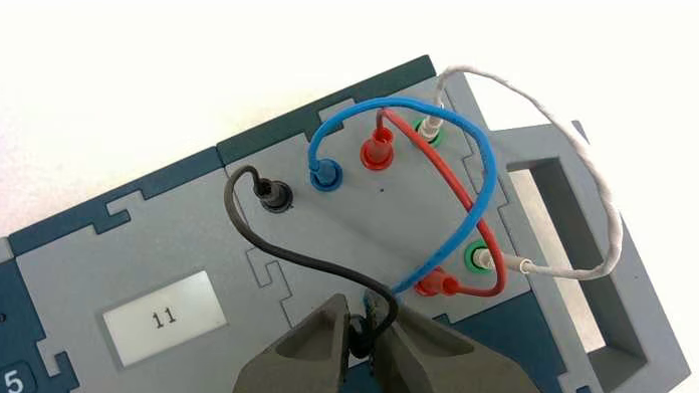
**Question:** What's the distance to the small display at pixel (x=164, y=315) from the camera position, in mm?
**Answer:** I'd say 185 mm.

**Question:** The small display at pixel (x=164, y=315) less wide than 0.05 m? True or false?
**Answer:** true

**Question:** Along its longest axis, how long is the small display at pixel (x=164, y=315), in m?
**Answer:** 0.050 m or so.

